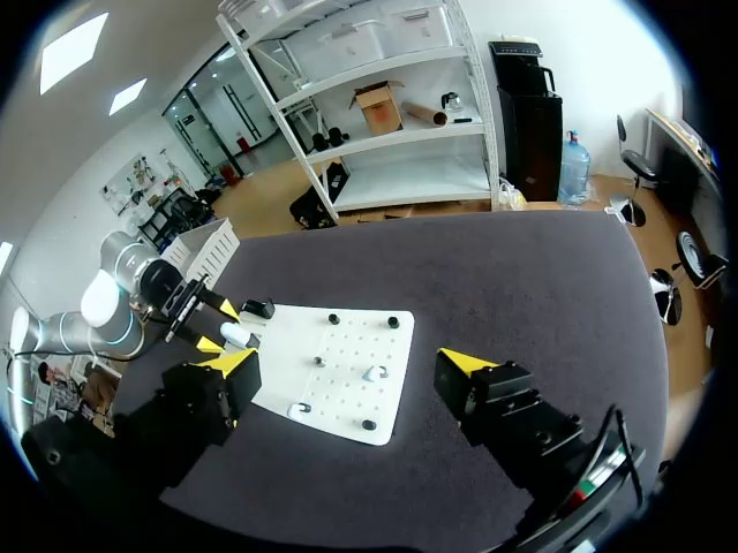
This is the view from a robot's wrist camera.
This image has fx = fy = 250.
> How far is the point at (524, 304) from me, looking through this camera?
23.4 centimetres
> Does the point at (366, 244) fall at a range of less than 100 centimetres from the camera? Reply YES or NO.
YES
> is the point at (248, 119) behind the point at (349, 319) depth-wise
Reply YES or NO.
YES
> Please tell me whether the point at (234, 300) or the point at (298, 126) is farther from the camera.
The point at (298, 126)
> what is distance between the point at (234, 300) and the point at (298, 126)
358.2 centimetres
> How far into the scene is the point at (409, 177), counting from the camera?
160.2 centimetres
